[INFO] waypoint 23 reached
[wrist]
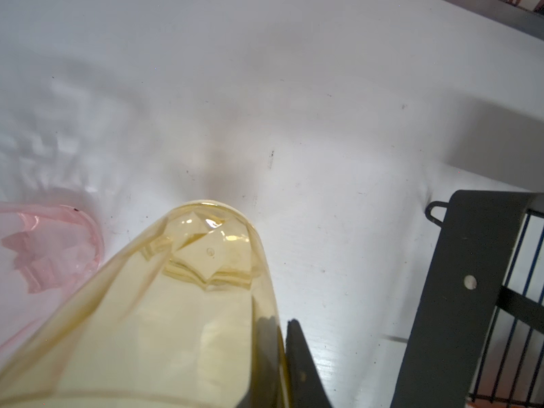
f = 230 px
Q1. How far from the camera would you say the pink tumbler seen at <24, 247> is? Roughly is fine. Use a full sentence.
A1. Along the camera's viewing axis, the pink tumbler seen at <24, 247> is 177mm out.

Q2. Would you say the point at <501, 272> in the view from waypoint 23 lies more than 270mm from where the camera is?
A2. Nope

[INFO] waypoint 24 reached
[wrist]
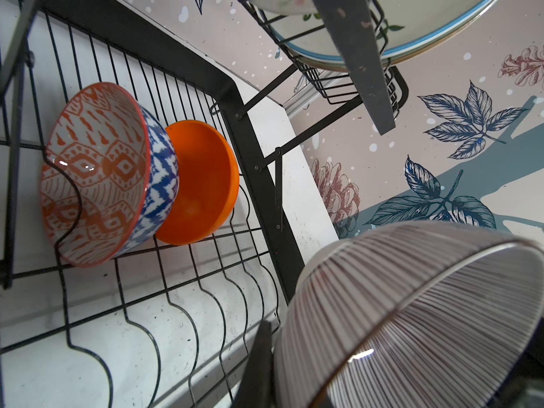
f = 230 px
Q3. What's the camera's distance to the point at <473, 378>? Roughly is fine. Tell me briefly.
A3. The point at <473, 378> sits 107mm from the camera.

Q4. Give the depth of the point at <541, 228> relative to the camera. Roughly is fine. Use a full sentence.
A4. From where the picture was taken, the point at <541, 228> is about 493mm away.

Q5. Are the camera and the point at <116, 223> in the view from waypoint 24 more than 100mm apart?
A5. Yep

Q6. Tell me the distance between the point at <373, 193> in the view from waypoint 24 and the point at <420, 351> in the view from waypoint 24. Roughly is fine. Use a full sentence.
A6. The 3D distance between the point at <373, 193> in the view from waypoint 24 and the point at <420, 351> in the view from waypoint 24 comes to 634mm.

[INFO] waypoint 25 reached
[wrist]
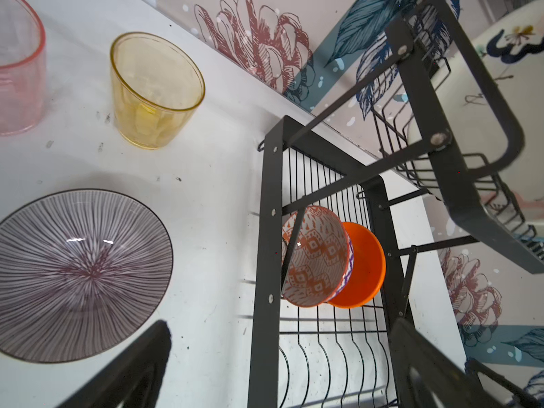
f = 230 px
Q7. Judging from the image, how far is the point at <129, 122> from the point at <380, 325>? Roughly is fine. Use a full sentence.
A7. Measured point to point, the point at <129, 122> and the point at <380, 325> are 481mm apart.

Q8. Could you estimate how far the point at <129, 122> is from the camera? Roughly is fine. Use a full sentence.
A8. Seen from the camera, the point at <129, 122> lies at a depth of 237mm.

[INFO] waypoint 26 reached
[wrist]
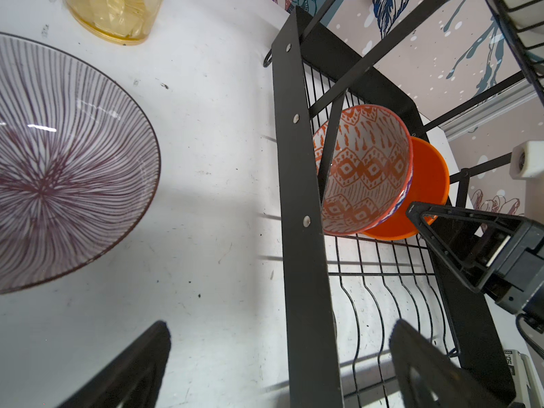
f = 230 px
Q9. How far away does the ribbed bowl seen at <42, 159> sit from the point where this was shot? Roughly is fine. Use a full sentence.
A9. The range from the camera to the ribbed bowl seen at <42, 159> is 146mm.

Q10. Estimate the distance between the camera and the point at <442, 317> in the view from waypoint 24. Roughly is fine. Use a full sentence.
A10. Relative to the camera, the point at <442, 317> in the view from waypoint 24 sits at a depth of 113mm.

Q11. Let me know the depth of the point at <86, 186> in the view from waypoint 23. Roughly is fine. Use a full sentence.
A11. The depth of the point at <86, 186> in the view from waypoint 23 is 175mm.

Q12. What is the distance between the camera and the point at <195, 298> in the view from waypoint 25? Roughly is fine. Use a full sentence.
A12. Seen from the camera, the point at <195, 298> in the view from waypoint 25 lies at a depth of 262mm.

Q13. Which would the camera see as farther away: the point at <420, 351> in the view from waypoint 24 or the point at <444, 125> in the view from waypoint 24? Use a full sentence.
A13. Between the point at <444, 125> in the view from waypoint 24 and the point at <420, 351> in the view from waypoint 24, the one that lies farther from the camera is the point at <444, 125> in the view from waypoint 24.

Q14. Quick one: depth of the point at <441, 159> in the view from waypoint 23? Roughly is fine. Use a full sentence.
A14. The point at <441, 159> in the view from waypoint 23 sits 191mm from the camera.

